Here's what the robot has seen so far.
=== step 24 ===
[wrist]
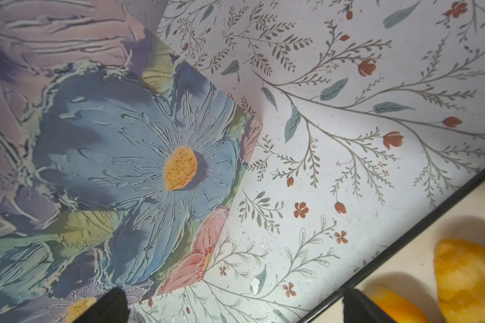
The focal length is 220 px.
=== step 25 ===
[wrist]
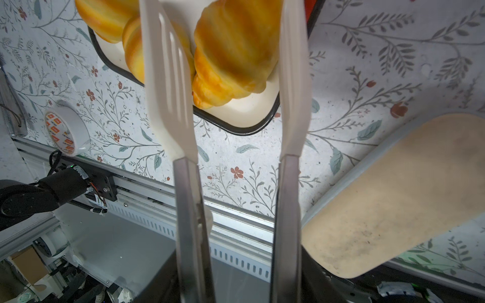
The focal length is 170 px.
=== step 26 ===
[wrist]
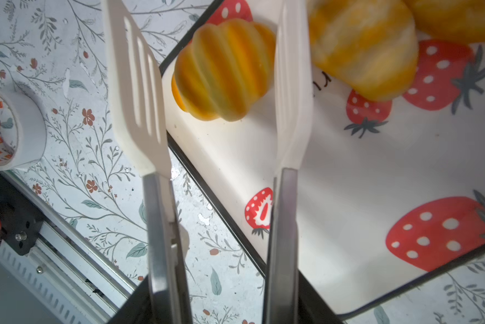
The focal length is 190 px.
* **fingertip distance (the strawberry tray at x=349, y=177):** 13 centimetres
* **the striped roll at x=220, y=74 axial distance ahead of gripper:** 8 centimetres
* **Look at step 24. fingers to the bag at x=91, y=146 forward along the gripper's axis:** 6 centimetres
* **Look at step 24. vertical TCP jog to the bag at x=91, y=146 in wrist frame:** 4 centimetres up
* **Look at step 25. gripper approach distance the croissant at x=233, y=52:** 9 centimetres
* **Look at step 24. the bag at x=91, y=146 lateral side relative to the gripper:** left
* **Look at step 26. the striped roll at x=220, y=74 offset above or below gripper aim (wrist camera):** 8 centimetres up
